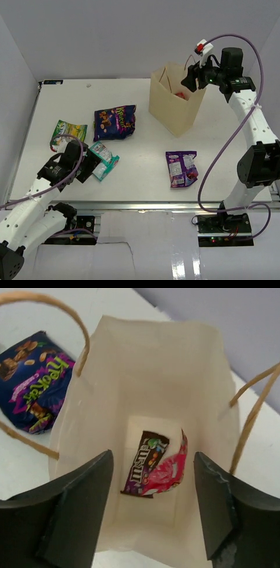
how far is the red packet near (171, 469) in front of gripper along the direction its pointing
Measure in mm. 129 millimetres.
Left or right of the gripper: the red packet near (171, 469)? Right.
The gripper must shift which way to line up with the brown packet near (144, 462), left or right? Left.
